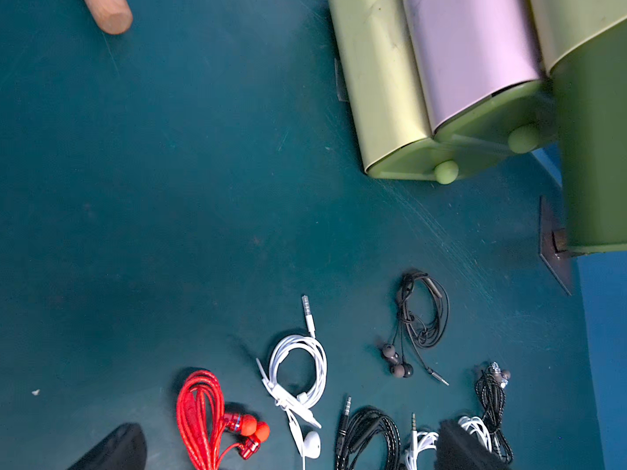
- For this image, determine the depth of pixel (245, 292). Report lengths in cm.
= 20.7
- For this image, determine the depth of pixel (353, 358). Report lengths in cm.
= 25.3
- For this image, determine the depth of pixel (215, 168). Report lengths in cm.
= 21.3
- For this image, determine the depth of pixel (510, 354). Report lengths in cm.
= 42.1
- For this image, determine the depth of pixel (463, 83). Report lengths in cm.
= 23.0
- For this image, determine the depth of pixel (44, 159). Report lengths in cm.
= 15.3
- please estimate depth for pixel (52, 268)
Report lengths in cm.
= 14.5
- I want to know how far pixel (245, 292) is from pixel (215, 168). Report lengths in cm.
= 8.8
